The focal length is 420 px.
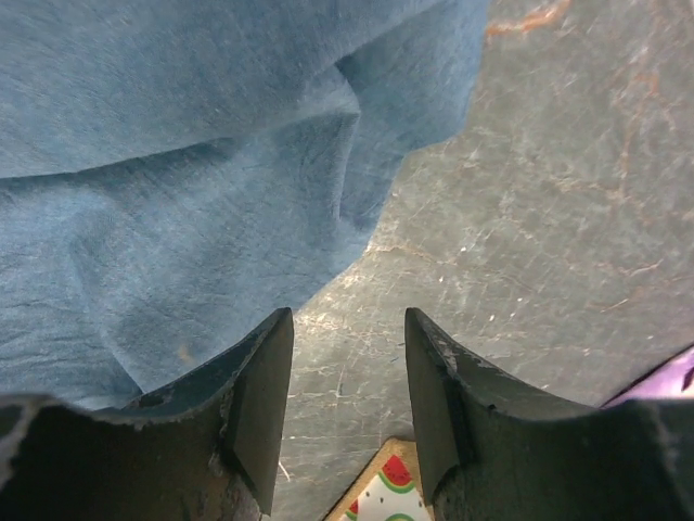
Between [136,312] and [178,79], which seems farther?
[136,312]

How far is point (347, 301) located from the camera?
252 millimetres

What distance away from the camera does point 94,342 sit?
186 mm

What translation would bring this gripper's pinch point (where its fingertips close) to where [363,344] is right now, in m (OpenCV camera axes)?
(0.009, 0.036, 0.127)

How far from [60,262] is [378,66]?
0.495ft

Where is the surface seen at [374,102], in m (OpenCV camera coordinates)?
(0.009, -0.070, 0.188)

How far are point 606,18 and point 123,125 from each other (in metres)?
0.244

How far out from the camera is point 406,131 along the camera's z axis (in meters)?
0.204

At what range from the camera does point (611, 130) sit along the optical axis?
270mm

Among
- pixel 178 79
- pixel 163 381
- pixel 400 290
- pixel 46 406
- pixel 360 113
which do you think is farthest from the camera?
pixel 400 290

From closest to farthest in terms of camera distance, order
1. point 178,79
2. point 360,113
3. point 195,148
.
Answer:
1. point 178,79
2. point 195,148
3. point 360,113

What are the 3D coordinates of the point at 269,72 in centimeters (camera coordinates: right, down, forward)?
(-2.9, -6.5, 14.5)

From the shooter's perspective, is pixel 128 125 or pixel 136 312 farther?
pixel 136 312

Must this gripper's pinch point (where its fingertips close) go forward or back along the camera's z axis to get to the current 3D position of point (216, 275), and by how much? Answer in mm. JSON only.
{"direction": "forward", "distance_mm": 54}

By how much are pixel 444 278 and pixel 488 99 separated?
11.2 centimetres

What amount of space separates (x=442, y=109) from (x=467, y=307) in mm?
153

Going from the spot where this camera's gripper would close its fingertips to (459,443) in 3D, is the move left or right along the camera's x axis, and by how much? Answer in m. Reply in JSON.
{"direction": "right", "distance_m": 0.021}

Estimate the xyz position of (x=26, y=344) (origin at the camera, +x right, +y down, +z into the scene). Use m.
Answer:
(-0.126, 0.032, 0.161)

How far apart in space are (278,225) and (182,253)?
0.151ft

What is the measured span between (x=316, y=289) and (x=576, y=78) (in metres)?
0.189

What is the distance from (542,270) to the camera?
317 millimetres

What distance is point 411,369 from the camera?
12.5cm

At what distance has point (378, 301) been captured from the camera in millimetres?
262

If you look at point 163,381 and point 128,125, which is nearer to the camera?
point 128,125

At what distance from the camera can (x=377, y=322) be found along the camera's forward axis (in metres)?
0.271

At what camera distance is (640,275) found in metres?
0.383

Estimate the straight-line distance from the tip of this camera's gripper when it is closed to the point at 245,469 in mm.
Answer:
75
